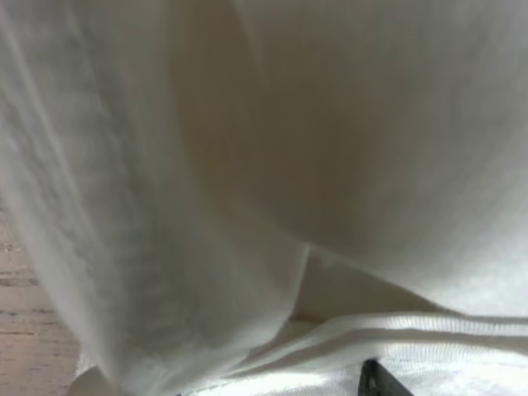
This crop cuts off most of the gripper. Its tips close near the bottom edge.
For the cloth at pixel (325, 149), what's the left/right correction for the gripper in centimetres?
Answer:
right: 1.0 cm
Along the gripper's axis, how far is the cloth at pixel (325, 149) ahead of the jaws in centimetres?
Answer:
0.6 cm
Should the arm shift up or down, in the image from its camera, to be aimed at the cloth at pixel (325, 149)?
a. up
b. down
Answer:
a
